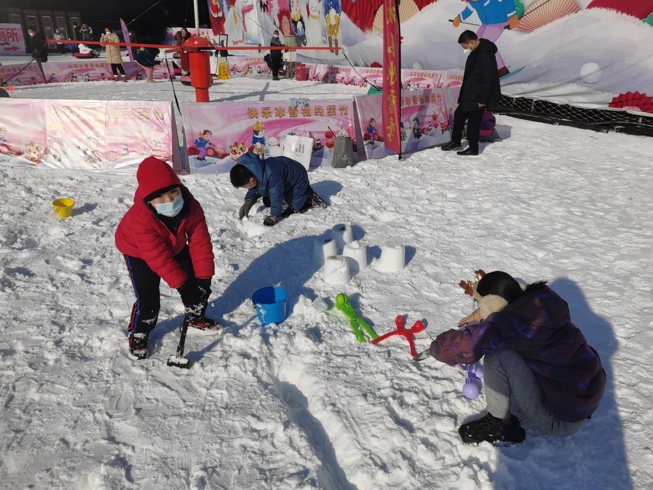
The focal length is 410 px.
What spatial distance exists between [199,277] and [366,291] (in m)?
1.37

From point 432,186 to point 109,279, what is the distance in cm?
412

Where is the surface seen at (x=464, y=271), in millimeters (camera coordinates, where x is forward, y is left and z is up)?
(3645, -1235, -236)

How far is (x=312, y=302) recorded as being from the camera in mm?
3223

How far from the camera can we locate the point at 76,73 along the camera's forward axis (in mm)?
14289

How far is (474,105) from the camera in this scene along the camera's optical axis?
21.5 feet

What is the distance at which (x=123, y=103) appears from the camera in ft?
18.7

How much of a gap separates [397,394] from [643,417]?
4.39 feet

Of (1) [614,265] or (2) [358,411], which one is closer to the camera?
(2) [358,411]

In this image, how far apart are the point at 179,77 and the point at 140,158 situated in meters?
12.5

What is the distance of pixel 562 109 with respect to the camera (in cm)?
952

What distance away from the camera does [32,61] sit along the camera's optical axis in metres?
13.1

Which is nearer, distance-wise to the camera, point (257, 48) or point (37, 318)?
point (37, 318)

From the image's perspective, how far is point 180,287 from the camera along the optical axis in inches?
101

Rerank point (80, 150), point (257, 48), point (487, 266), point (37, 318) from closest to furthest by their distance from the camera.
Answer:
1. point (37, 318)
2. point (487, 266)
3. point (80, 150)
4. point (257, 48)

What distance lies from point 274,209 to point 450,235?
1908 mm

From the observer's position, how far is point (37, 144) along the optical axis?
5766 mm

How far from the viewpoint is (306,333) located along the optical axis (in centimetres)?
285

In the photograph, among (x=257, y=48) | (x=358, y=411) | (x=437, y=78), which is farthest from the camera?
(x=437, y=78)

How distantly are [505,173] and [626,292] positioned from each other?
3.13 m

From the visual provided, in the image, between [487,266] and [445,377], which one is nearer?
[445,377]

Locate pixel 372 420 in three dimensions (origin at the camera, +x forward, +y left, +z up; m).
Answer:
(2.22, -0.25, -0.96)

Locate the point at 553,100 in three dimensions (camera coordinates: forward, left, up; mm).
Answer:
(9664, -5406, 3433)
